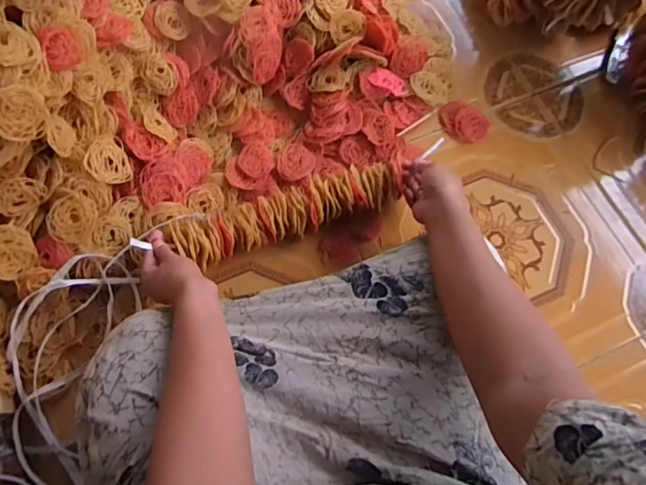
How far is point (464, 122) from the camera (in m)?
0.766
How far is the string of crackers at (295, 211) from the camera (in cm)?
67.0
